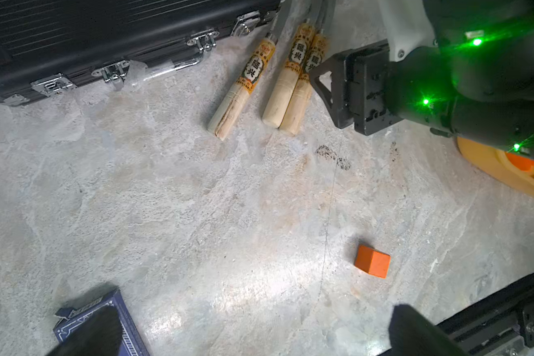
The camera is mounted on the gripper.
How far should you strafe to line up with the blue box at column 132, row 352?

Left: 0.127 meters.

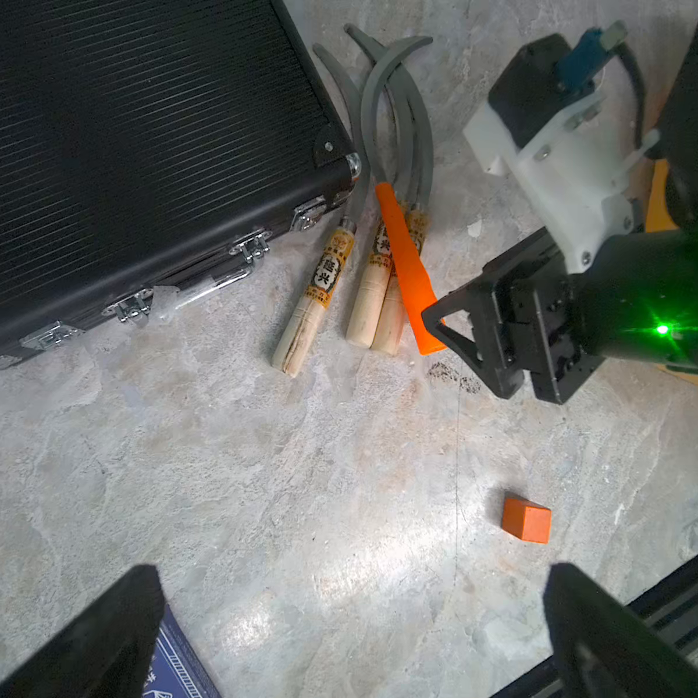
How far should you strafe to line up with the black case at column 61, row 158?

Left: 0.183 meters.

